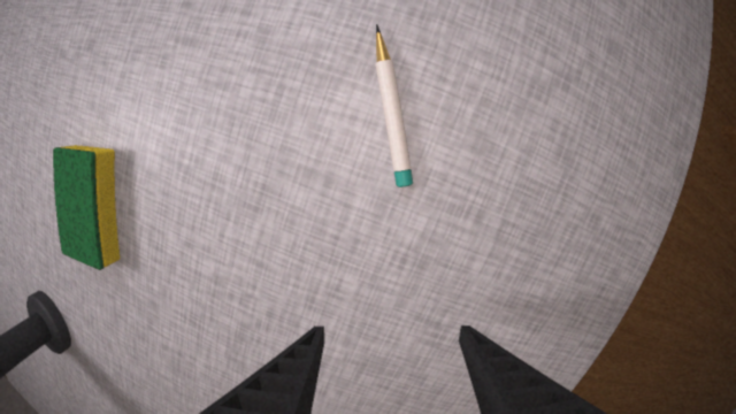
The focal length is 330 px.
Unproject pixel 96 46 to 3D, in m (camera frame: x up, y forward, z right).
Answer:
(0.144, 0.195, -0.244)

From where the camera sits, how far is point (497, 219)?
0.206 m

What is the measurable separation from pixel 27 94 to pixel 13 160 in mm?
90

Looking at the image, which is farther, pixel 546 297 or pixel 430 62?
pixel 546 297

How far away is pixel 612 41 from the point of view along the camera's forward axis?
0.170 meters

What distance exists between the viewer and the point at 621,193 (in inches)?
7.64

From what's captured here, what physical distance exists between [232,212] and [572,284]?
0.259 meters

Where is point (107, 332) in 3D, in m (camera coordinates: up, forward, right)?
(-0.140, 0.263, -0.290)

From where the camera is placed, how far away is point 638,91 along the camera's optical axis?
0.576 ft

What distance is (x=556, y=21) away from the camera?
0.564ft

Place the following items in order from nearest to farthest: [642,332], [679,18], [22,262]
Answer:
1. [679,18]
2. [22,262]
3. [642,332]

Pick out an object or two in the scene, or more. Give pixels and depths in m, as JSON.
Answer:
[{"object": "pen", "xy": [392, 114], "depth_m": 0.186}, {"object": "sponge", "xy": [86, 204], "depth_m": 0.196}]

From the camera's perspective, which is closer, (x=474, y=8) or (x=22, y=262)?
(x=474, y=8)

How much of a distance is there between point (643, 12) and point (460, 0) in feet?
0.528

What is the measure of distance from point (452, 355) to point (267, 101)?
230 mm

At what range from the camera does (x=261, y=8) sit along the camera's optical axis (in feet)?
0.607

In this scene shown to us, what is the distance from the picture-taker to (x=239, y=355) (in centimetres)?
24.7

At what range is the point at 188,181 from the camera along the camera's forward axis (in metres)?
0.215
